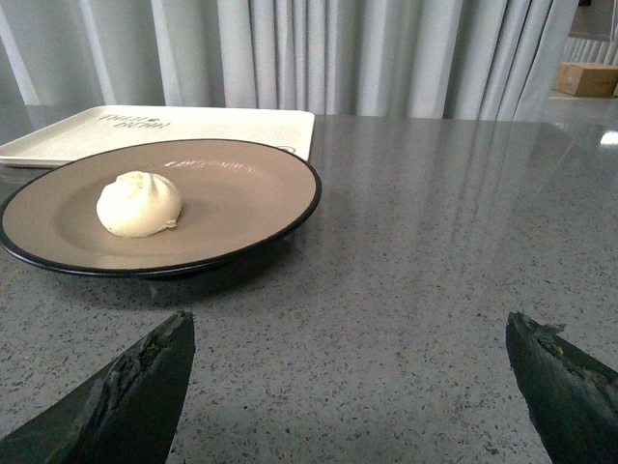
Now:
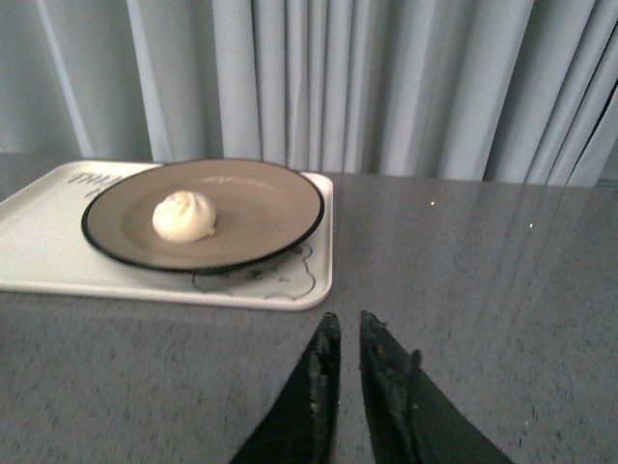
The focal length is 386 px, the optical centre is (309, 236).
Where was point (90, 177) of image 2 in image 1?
[115, 116]
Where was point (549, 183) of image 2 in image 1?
[499, 118]
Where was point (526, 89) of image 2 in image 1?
[472, 36]
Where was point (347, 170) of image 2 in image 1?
[328, 112]
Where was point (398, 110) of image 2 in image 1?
[368, 58]
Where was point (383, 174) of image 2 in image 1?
[360, 115]
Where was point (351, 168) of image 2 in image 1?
[332, 110]
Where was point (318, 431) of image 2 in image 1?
on the gripper
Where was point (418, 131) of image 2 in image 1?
[386, 75]
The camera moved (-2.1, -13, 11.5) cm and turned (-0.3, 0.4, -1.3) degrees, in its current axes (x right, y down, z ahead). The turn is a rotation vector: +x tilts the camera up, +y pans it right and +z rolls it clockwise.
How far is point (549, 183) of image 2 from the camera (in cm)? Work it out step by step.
Same point in image 1: (499, 118)
Lens distortion: small
With the camera's turn undone = (499, 118) rotated by (0.3, -0.4, 1.3) degrees = (499, 121)
Shift in y = 121 - 183 = -62 px
Pixels from centre = 121 - 236 = -115 px
Depth = (focal length × move down - pixels from centre × move ahead) / shift = (386 × (-13) - (-115) × 11.5) / (-62) = (-5018 - (-1322.5)) / (-62) = -3695.5 / (-62) = 59.6 cm
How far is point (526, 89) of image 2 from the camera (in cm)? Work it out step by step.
Same point in image 1: (472, 36)
Lens distortion: small
With the camera's turn undone = (472, 36) rotated by (0.3, -0.4, 1.3) degrees = (474, 38)
Shift in x = 474 - 526 = -52 px
Pixels from centre = 474 - 309 = 165 px
Depth = (focal length × move right - pixels from centre × move ahead) / shift = (386 × (-2.1) - 165 × 11.5) / (-52) = (-810.6 - 1897.5) / (-52) = -2708.1 / (-52) = 52.1 cm
